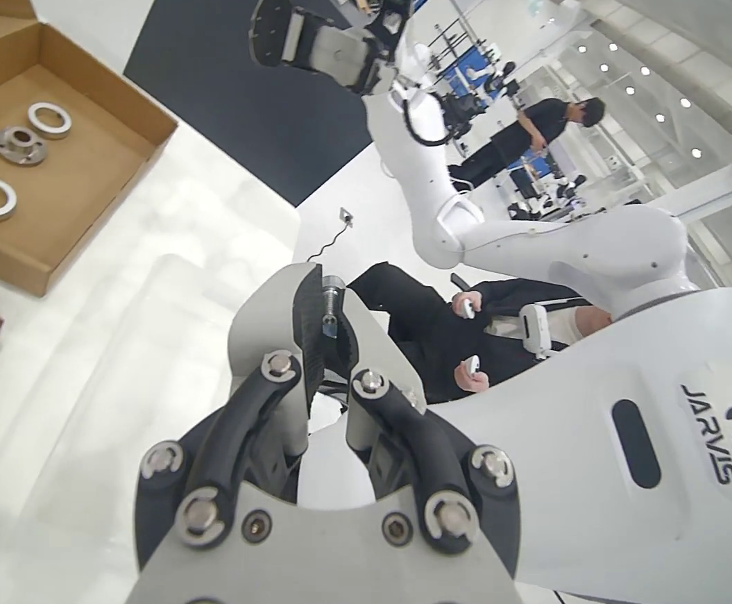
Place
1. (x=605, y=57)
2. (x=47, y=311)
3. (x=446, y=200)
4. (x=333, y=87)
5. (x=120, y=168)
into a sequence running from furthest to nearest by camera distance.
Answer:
(x=605, y=57), (x=333, y=87), (x=446, y=200), (x=120, y=168), (x=47, y=311)

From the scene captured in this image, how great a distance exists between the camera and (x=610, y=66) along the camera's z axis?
5.809 m

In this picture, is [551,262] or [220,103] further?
[220,103]

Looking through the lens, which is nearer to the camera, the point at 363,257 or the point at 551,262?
the point at 551,262

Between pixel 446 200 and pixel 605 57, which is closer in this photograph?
pixel 446 200

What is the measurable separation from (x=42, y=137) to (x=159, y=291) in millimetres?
258

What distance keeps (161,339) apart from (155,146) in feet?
1.078

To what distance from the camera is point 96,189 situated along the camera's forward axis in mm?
402

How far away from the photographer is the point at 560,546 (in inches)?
11.83

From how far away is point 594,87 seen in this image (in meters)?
5.978

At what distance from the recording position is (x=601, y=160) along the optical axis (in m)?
5.914

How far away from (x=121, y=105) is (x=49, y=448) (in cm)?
48.2

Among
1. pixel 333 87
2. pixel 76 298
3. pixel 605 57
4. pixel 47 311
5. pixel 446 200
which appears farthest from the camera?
pixel 605 57

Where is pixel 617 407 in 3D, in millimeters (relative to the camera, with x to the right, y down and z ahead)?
(218, 92, 305)

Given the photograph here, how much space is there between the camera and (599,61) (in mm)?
5889

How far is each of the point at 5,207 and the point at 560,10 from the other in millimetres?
8063

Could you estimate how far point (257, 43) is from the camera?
27.8 centimetres

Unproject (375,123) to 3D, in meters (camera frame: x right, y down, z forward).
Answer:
(0.014, -0.262, 0.483)

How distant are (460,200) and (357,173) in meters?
2.250

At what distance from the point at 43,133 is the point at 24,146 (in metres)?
0.049

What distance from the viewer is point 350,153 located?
1167mm

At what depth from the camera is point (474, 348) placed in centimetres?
119.4

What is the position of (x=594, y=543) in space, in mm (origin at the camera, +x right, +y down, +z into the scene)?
(190, 200, 282)
